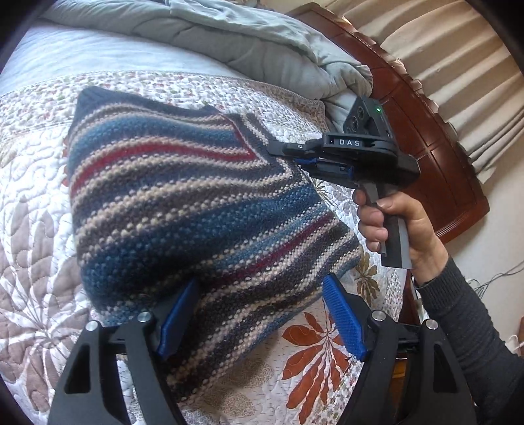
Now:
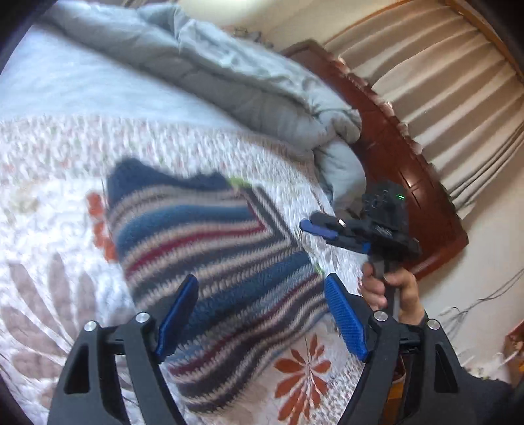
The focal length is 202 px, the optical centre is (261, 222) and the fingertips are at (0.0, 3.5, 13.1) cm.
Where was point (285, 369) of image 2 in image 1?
[297, 341]
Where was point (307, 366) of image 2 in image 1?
[326, 336]
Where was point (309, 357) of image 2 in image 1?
[329, 324]
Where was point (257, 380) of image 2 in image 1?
[258, 354]
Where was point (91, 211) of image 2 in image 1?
[64, 152]
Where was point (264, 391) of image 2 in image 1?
[269, 371]
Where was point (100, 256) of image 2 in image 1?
[66, 195]
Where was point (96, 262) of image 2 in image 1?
[61, 201]
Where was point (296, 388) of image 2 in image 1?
[312, 365]
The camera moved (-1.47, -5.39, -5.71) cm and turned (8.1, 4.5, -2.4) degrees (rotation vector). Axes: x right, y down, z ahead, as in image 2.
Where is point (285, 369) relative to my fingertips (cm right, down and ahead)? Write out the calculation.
Same point in image 1: (297, 341)
Lens distortion: too large to triangulate
Estimated depth: about 23.8 cm
Right of the camera: about 3.5 cm
Down from the camera: about 21.8 cm
Offset = (right, down, depth) - fingertips = (3.5, 21.8, 23.8) - (0.0, 3.5, 13.1) = (3.5, 18.3, 10.7) cm
Would the fingertips close on that exact spot? no
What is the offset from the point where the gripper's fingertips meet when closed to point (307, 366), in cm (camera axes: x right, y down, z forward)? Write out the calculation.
Same point in image 1: (326, 336)
Lens distortion: too large to triangulate
Estimated depth: about 26.6 cm
Right of the camera: about 7.6 cm
Down from the camera: about 23.9 cm
Offset = (right, down, depth) - fingertips = (7.6, 23.9, 26.6) - (0.0, 3.5, 13.1) = (7.6, 20.4, 13.5) cm
Would the fingertips close on that exact spot? no
